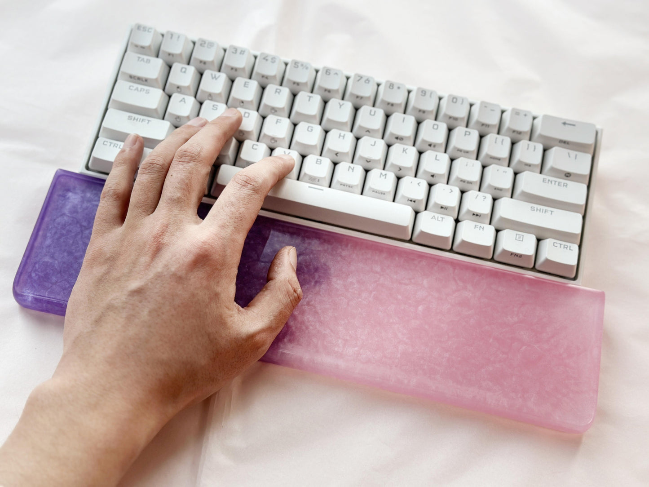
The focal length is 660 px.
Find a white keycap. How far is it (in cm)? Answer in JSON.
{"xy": [331, 206], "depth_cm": 37.6}
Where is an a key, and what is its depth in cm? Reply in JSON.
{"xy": [536, 220], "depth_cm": 37.8}
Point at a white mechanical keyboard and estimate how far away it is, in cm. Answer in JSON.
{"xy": [370, 152], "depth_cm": 38.4}
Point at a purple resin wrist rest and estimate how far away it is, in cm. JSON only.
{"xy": [381, 315], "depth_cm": 37.8}
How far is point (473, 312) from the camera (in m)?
0.381
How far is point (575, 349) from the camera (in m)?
0.379
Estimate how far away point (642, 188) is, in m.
0.430
